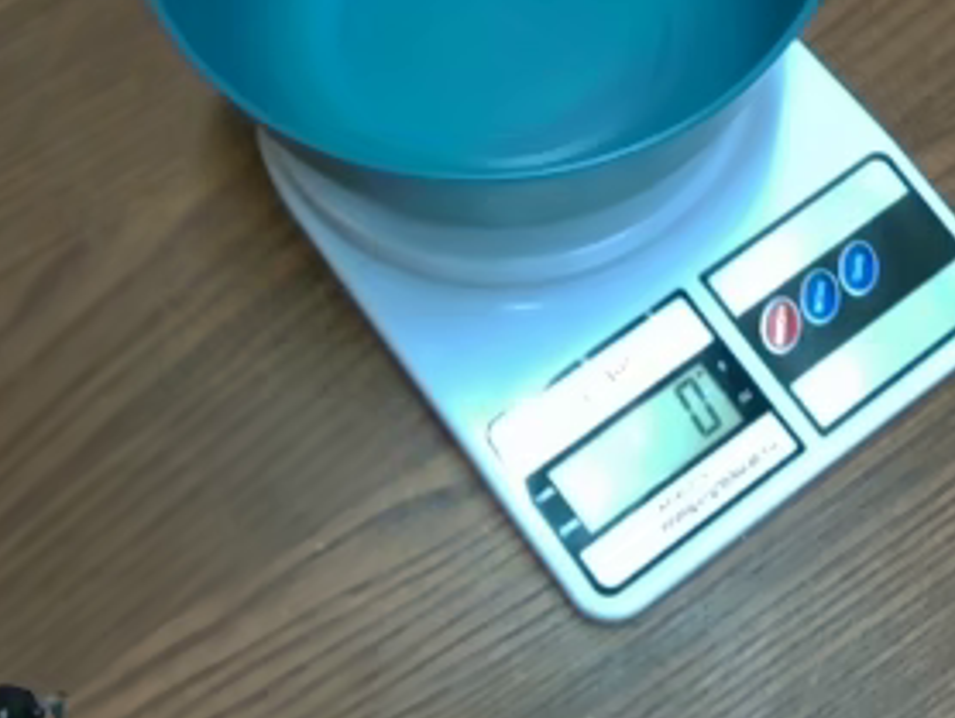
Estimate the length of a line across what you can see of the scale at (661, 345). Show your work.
Physical span ~ 14.9 cm
Opposite edges: (427, 393), (841, 86)
Apparent span = sqrt((841 - 427)**2 + (393 - 86)**2) = 515 px
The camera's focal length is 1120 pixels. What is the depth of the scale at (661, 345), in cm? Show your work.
Distance from the camera = focal length * physical span / apparent span = 1120 * 14.9 / 515 = 32.4 cm
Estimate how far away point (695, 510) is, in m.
0.29
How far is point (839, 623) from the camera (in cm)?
30.0
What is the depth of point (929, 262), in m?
0.32
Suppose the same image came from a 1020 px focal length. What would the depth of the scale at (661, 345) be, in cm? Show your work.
Distance from the camera = focal length * physical span / apparent span = 1020 * 14.9 / 515 = 29.5 cm
